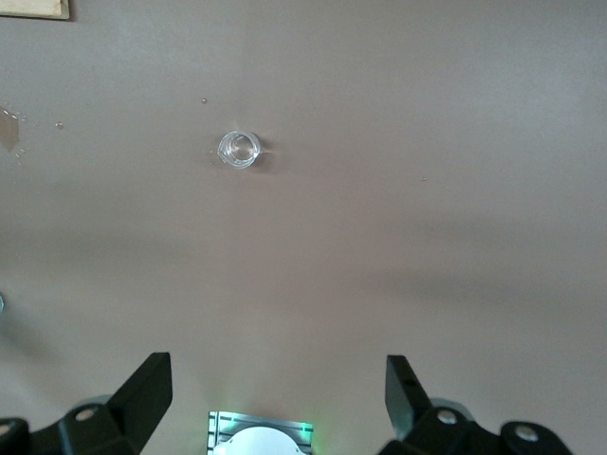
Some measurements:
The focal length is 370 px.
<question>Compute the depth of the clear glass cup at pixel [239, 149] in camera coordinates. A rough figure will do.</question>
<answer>I'd estimate 535 mm.</answer>
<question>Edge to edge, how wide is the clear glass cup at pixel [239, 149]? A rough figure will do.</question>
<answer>About 54 mm across.</answer>
